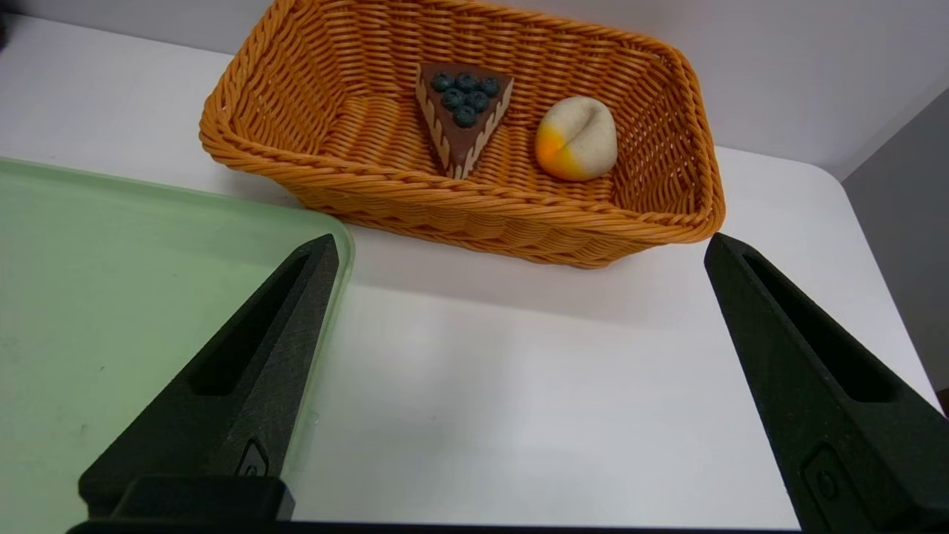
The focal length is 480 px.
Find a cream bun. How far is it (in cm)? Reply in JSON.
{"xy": [576, 138], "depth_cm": 35.3}
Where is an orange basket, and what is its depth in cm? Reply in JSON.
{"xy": [475, 208], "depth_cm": 25.4}
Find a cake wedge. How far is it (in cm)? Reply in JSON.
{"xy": [463, 111], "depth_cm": 32.7}
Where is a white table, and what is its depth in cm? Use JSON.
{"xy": [519, 386], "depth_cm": 28.9}
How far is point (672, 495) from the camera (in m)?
0.27
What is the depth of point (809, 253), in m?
0.39
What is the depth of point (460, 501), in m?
0.25
